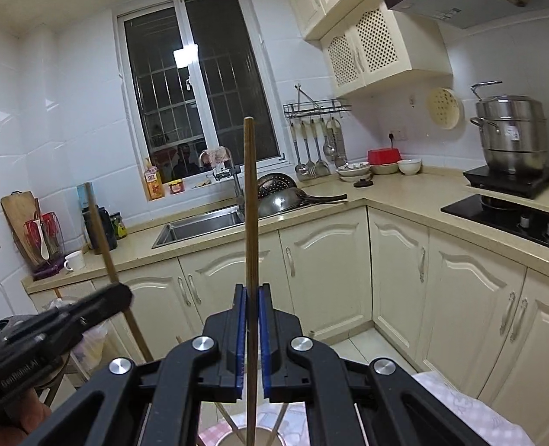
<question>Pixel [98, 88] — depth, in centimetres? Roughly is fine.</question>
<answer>Approx. 122 centimetres.</answer>
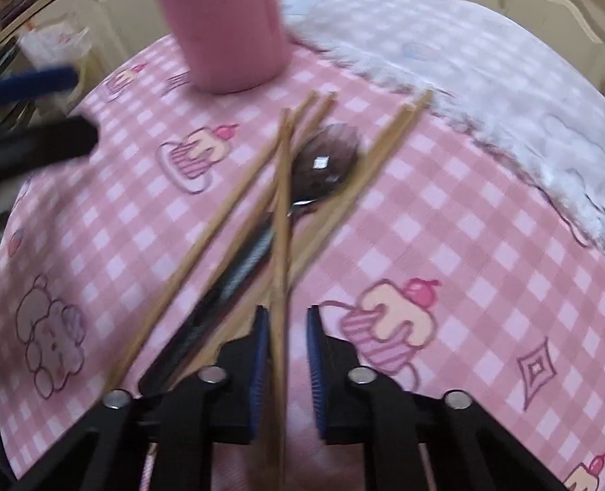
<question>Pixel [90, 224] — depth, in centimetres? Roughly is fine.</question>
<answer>Approx. 17 centimetres.</answer>
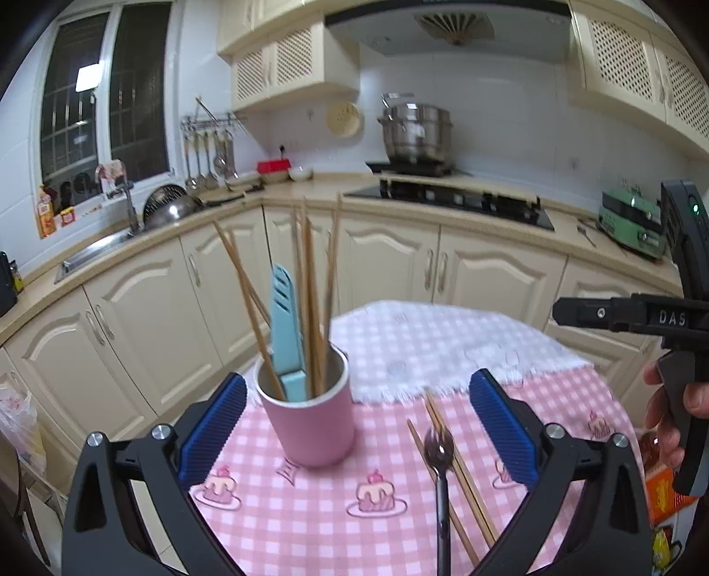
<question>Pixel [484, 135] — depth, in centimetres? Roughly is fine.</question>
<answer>Approx. 101 centimetres.</answer>
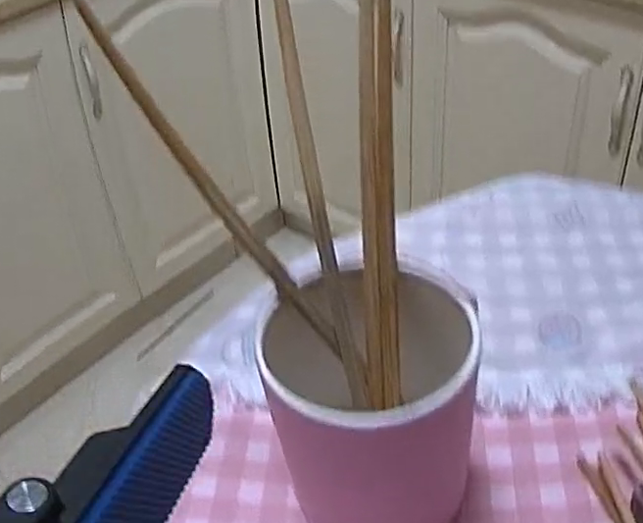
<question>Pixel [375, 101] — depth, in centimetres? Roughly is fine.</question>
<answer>Approx. 22 centimetres.</answer>
